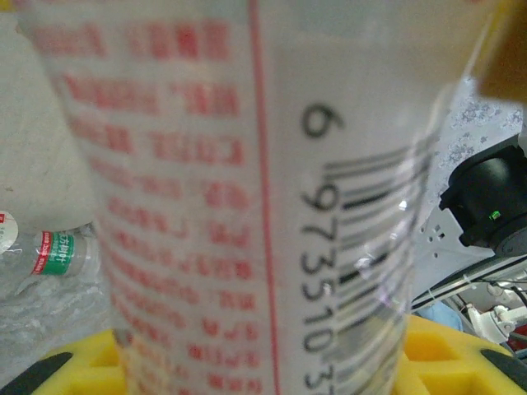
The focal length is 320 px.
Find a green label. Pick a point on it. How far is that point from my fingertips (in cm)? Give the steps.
Where the fingertips would meet: at (272, 319), depth ≈ 9.3 cm
Green label: at (58, 251), depth ≈ 29.8 cm
Forward = object depth − fingertip depth = 29.8 − 9.3 = 20.5 cm
Right of the fingertips ≈ -19.7 cm
Down from the fingertips ≈ 1.5 cm
Straight-line distance = √(forward² + right² + down²) = √(20.5² + (-19.7)² + 1.5²) = 28.5 cm
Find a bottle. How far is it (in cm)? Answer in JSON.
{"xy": [248, 206], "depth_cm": 4.6}
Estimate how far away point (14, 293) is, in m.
0.30
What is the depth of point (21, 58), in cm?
18.7
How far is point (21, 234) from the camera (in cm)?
27.9
